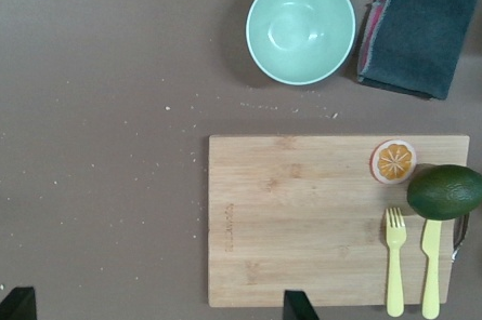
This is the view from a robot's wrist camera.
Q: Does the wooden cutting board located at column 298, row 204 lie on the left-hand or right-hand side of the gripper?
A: right
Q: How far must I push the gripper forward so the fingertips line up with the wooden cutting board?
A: ~0.371 m
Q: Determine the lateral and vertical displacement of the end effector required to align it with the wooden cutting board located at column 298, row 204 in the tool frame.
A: 0.153 m right, 0.058 m down
